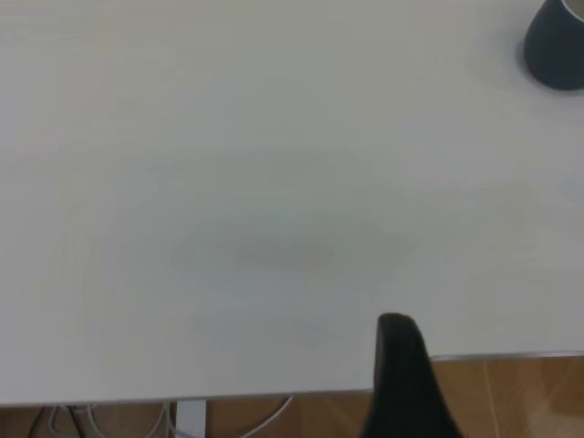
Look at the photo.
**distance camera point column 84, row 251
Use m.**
Depth: 0.463 m.

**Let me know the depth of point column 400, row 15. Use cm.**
Roughly 58.2 cm from the viewpoint.

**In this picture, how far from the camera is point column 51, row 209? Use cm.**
47.7 cm from the camera.

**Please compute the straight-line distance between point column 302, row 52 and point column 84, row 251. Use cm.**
Close to 28.1 cm.

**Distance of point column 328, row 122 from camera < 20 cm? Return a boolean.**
False

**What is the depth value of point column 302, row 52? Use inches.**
Close to 22.0 in.

